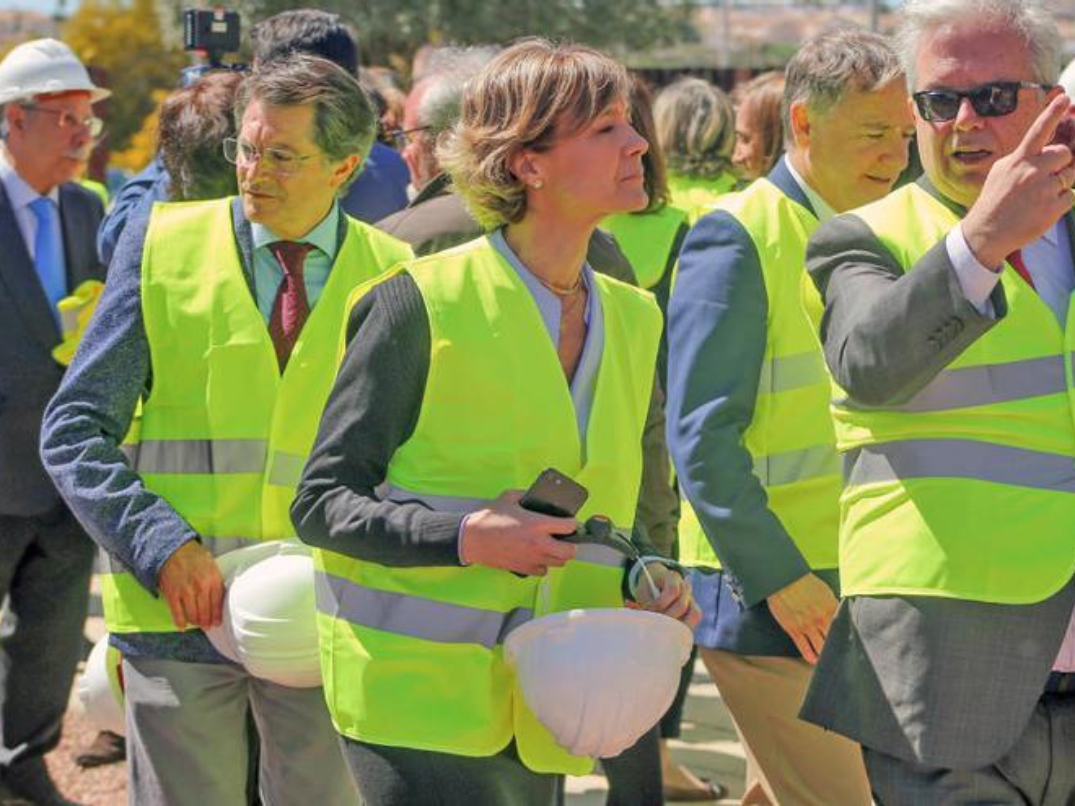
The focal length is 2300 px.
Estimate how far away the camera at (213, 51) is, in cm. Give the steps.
Edges: (189, 8), (189, 84)
Real size ≈ 20.9 cm
Apparent size = 84 - 8 = 76 px
Distance = focal length * real size / apparent size = 2300 * 20.9 / 76 = 632.5 cm
